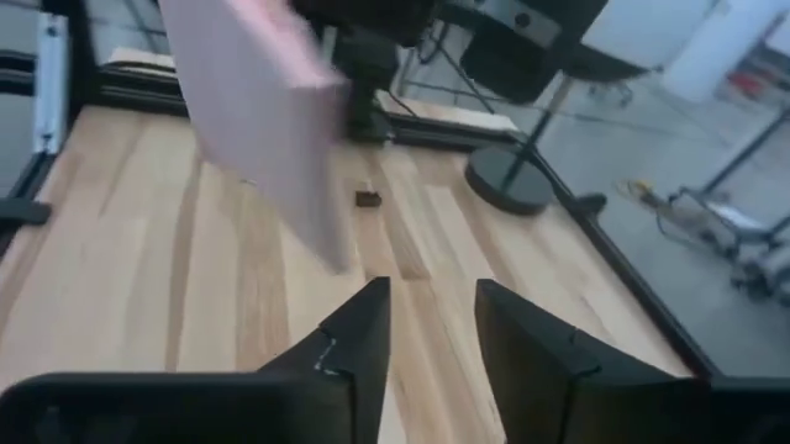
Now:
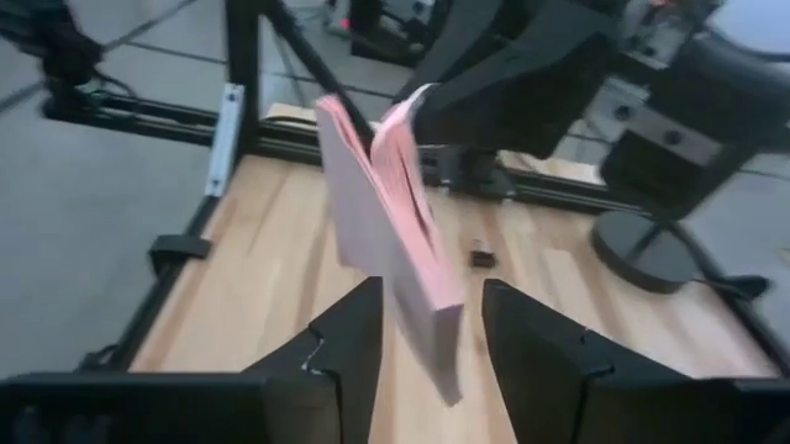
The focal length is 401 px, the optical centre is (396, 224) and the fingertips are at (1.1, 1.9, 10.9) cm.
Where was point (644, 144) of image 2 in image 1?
[499, 29]
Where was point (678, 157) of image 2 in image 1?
[527, 40]
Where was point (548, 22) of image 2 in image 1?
out of view
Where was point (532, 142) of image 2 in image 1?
[397, 21]
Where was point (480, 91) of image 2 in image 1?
out of view
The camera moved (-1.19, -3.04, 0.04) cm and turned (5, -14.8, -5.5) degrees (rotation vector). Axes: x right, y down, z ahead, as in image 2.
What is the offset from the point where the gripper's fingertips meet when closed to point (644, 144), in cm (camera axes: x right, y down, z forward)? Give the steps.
Match in image 1: (499, 29)
Lens distortion: small
Without the rotation = (499, 29) rotated by (-5, 14.8, 5.5) degrees = (632, 68)
Shift in y = 68 - 144 = -76 px
Pixels from centre = 68 - 224 = -156 px
Depth = (focal length * move down - pixels from centre * move ahead) / shift = (401 * (-3.04) - (-156) * 0.04) / (-76) = (-1219.04 - (-6.24)) / (-76) = -1212.8 / (-76) = 16.0 cm
Right of the camera = (x - centre x) * depth / focal length = (644 - 396) * 16.0 / 401 = 9.9 cm
Down from the camera = (y - centre y) * depth / focal length = (144 - 224) * 16.0 / 401 = -3.2 cm
Offset = (right, down, depth) - fingertips = (9.9, -3.2, 16.0) - (1.1, 1.9, 10.9) = (8.8, -5.1, 5.1) cm
If I closed now, would that point be between the fingertips? no
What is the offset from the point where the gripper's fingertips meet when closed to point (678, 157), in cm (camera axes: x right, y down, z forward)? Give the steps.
Match in image 1: (527, 40)
Lens distortion: small
Without the rotation = (527, 40) rotated by (-5, 14.8, 5.5) degrees = (666, 79)
Shift in y = 79 - 157 = -78 px
Pixels from centre = 79 - 224 = -145 px
Depth = (focal length * move down - pixels from centre * move ahead) / shift = (401 * (-3.04) - (-145) * 0.04) / (-78) = (-1219.04 - (-5.8)) / (-78) = -1213.24 / (-78) = 15.6 cm
Right of the camera = (x - centre x) * depth / focal length = (678 - 396) * 15.6 / 401 = 11.0 cm
Down from the camera = (y - centre y) * depth / focal length = (157 - 224) * 15.6 / 401 = -2.6 cm
Offset = (right, down, depth) - fingertips = (11.0, -2.6, 15.6) - (1.1, 1.9, 10.9) = (9.9, -4.5, 4.7) cm
If I closed now, would that point be between the fingertips? no
